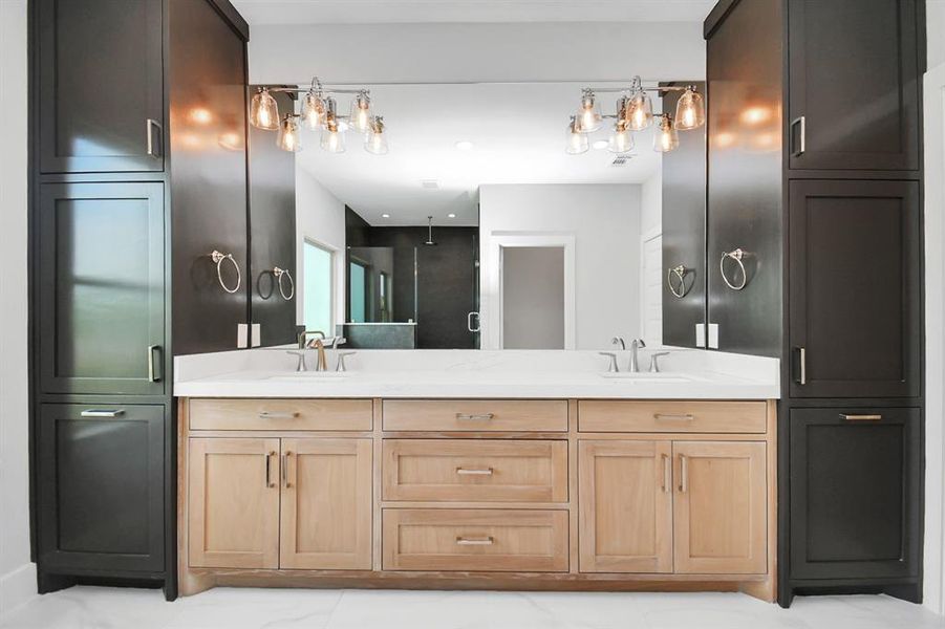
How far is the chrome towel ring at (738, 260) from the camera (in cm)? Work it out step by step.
Edges: (736, 248), (736, 291)
True size ≈ 17.2 cm
Size in the image = 291 - 248 = 43 px
Focal length ≈ 520 px
Depth = focal length · true size / size in the image = 520 · 17.2 / 43 = 208.0 cm
